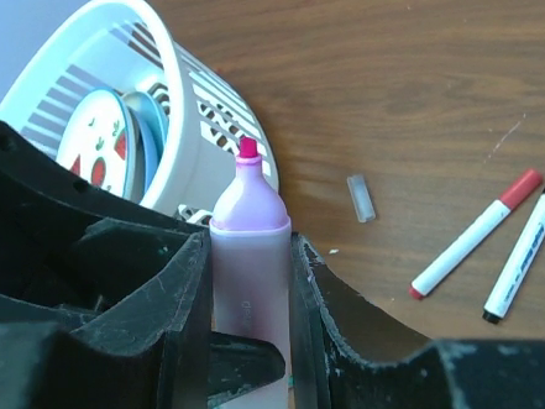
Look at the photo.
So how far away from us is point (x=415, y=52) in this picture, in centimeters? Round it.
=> 43 cm
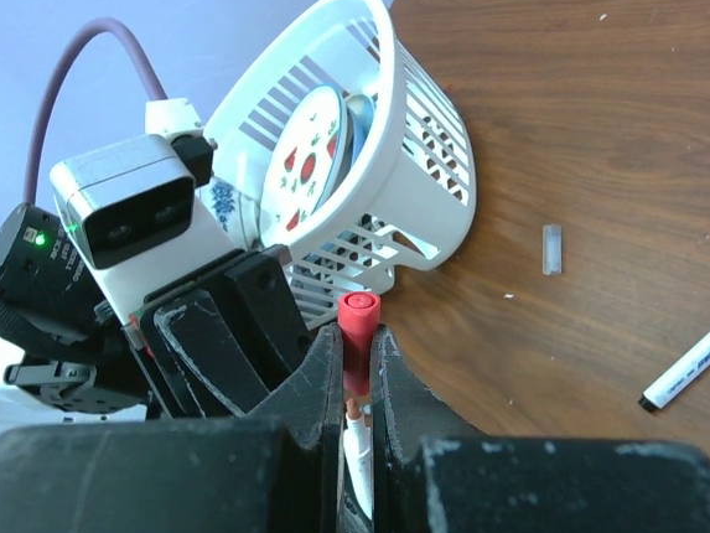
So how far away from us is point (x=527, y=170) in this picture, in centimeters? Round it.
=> 44 cm
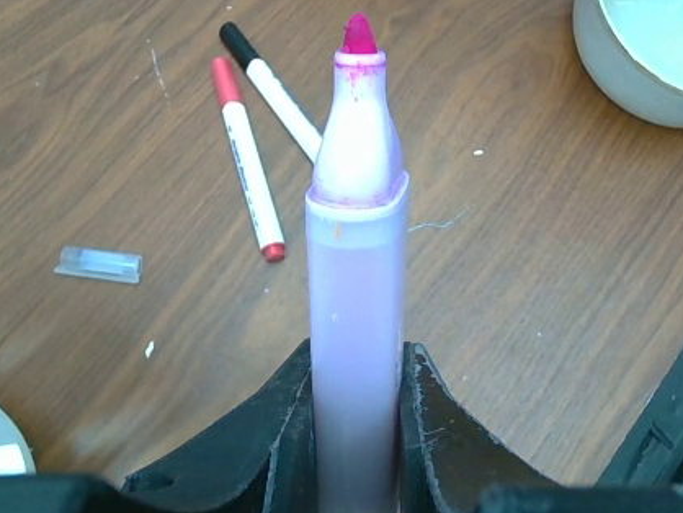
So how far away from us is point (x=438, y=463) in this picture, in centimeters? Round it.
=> 8 cm
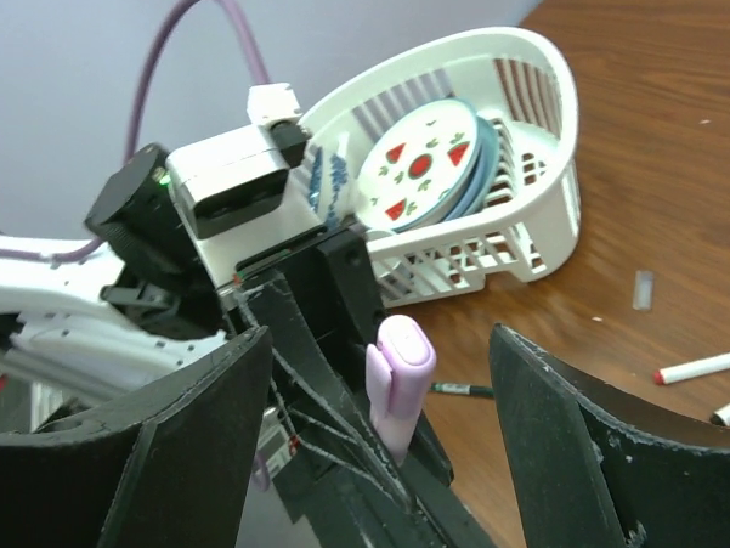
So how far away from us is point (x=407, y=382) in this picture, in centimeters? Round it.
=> 16 cm
